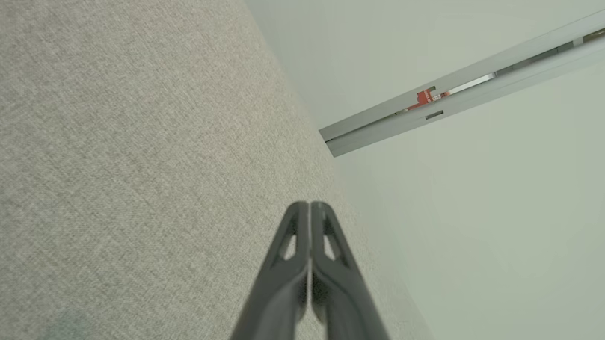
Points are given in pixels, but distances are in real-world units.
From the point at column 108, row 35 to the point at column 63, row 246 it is 4.7 inches.
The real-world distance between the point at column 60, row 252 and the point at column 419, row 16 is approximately 25.8 inches.
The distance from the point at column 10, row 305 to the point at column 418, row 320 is 21.4 inches.
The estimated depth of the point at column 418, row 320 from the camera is 21.5 inches.
